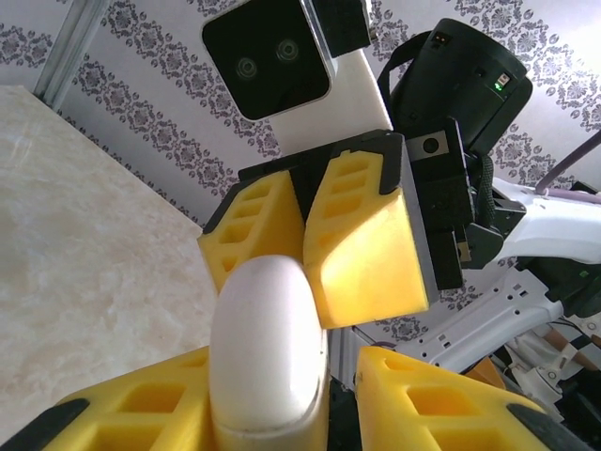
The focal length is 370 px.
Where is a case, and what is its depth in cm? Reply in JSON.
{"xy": [269, 349], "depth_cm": 6.3}
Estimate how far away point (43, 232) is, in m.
0.460
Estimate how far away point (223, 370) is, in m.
0.063
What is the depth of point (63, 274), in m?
0.432
